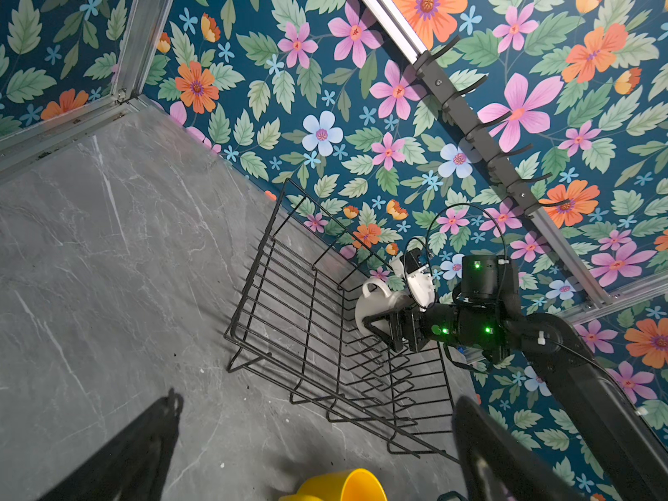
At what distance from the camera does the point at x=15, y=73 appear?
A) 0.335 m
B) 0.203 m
A)

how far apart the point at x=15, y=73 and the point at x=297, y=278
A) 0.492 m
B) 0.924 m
A)

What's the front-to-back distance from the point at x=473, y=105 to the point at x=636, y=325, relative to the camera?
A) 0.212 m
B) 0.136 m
A)

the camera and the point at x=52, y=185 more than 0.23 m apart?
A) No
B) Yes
B)

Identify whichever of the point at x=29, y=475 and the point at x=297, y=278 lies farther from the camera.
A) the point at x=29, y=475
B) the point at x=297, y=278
B)

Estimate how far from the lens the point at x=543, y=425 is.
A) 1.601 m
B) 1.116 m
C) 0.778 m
C)

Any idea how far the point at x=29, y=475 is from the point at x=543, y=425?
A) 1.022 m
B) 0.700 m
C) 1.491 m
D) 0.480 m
A)

